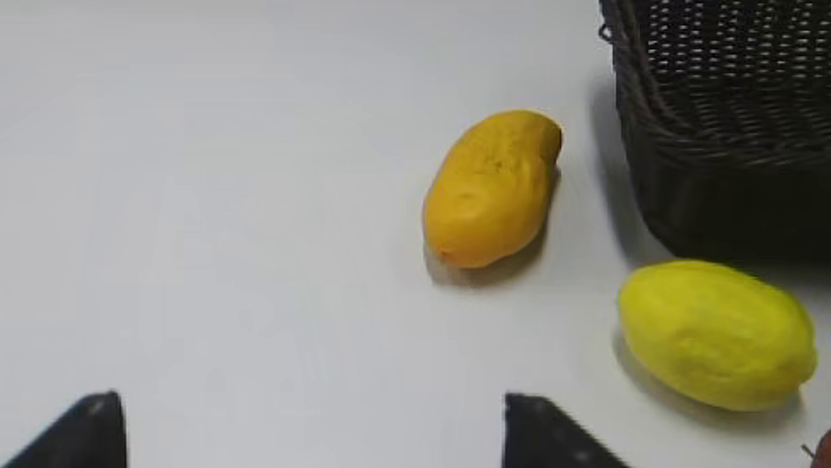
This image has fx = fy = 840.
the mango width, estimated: 6.3 centimetres
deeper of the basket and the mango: The basket
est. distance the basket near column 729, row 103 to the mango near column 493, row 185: 22.1 centimetres
